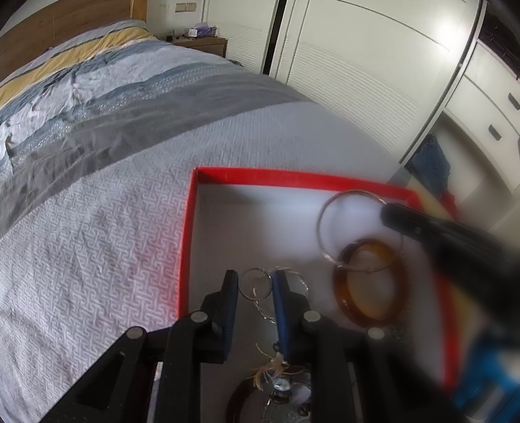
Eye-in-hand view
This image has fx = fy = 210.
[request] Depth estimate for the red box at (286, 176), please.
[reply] 14.7 centimetres
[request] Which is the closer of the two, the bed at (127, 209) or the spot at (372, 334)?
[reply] the spot at (372, 334)
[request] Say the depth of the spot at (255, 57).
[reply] 108.2 centimetres
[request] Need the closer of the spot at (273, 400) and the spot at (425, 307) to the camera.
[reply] the spot at (273, 400)
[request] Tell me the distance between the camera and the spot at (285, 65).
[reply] 98.9 centimetres
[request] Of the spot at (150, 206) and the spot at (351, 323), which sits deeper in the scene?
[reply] the spot at (150, 206)
